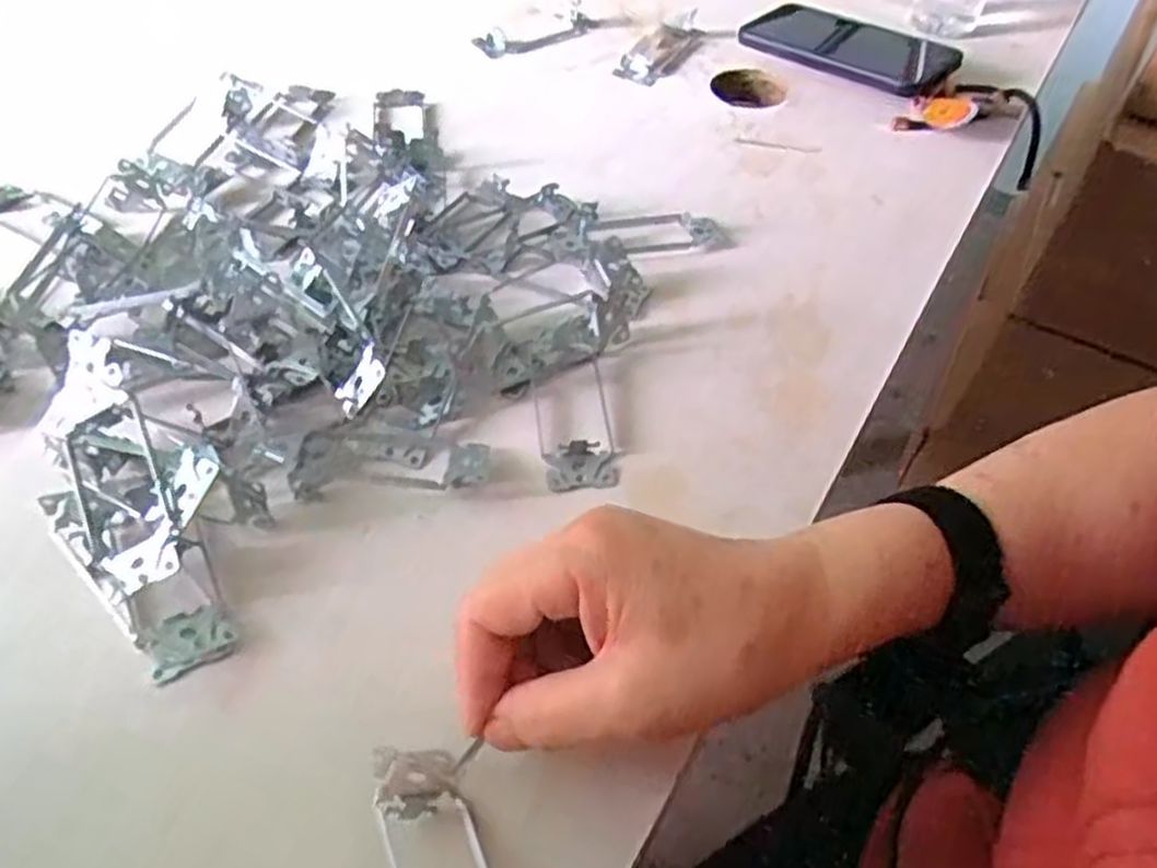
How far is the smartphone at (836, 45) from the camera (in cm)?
67.6
